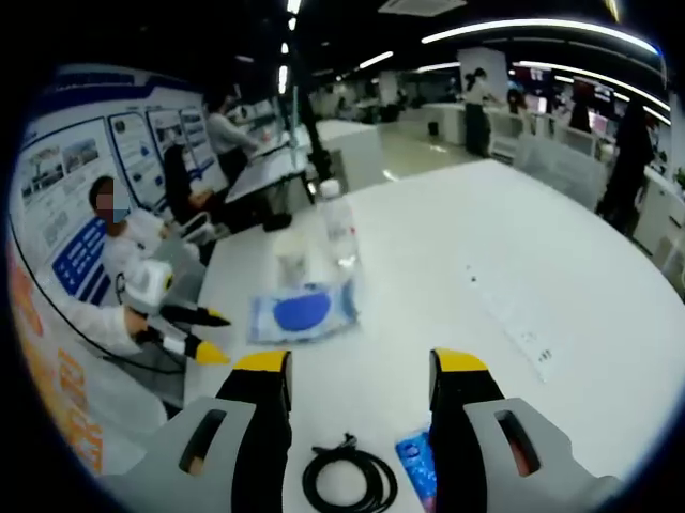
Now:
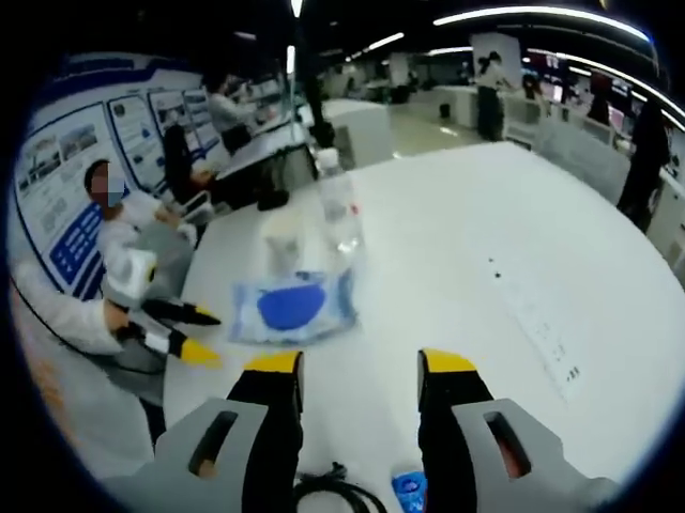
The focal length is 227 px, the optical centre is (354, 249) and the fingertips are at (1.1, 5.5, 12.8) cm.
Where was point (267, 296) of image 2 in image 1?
[280, 304]
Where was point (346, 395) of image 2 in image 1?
[352, 382]
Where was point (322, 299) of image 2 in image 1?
[328, 305]
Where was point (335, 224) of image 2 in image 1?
[337, 243]
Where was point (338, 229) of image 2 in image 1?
[340, 247]
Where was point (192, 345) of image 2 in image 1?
[208, 348]
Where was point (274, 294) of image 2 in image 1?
[287, 302]
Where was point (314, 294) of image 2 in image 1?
[321, 301]
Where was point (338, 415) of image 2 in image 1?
[346, 398]
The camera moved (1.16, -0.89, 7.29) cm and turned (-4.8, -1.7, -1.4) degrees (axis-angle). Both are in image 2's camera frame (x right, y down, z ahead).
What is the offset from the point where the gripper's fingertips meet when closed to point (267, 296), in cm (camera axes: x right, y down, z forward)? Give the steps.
In image 1: (280, 304)
Lens distortion: too large to triangulate
Depth ≈ 34.1 cm
Right of the camera ≈ -14.2 cm
Down from the camera ≈ 7.6 cm
Offset = (right, down, depth) − fingertips = (-14.2, 7.6, 34.1) − (1.1, 5.5, 12.8) = (-15.3, 2.1, 21.3) cm
Would the fingertips close on that exact spot? no
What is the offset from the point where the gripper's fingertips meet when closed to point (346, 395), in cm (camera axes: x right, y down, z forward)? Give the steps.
In image 1: (352, 382)
Lens distortion: too large to triangulate
Depth ≈ 22.2 cm
Right of the camera ≈ -1.0 cm
Down from the camera ≈ 16.9 cm
Offset = (right, down, depth) − fingertips = (-1.0, 16.9, 22.2) − (1.1, 5.5, 12.8) = (-2.1, 11.4, 9.4) cm
Would the fingertips close on that exact spot? no
